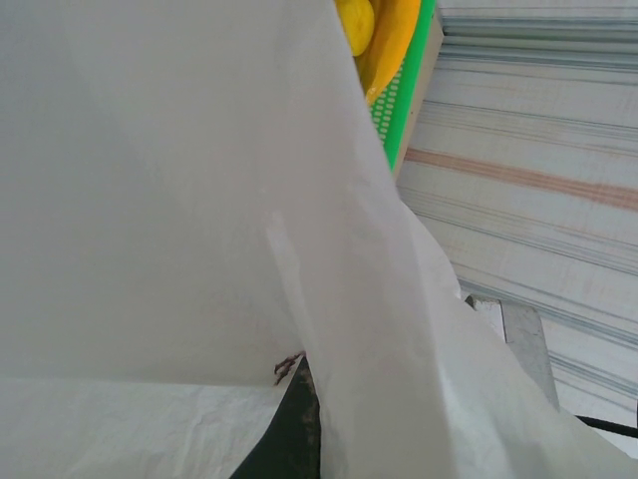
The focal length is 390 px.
**Question:** What's the range from the camera to the spot at pixel (535, 85)? Round it. Say it as you would aloud.
**Answer:** Seventy-three centimetres.

**Question:** The spot at pixel (473, 226) — depth? Round it. Say it as you would aloud.
**Answer:** Seventy-six centimetres.

**Question:** For this image, determine the depth of the spot at pixel (449, 73). Round it. Say it as you would aloud.
**Answer:** Eighty-one centimetres.

**Question:** Guess how far the spot at pixel (607, 340) is from the lens. Round it. Say it as you would aloud.
**Answer:** Sixty-five centimetres.

**Question:** So how far away from us is the spot at pixel (529, 107) in this picture? Round it. Say it as you would aloud.
**Answer:** Seventy-three centimetres.

**Question:** How far is the spot at pixel (526, 281) from where the picture was taken? Round it. Say it as you would aloud.
**Answer:** Seventy-one centimetres.

**Question:** From the camera, how far is the spot at pixel (554, 157)? Round it. Say it as you would aloud.
**Answer:** Seventy-one centimetres.

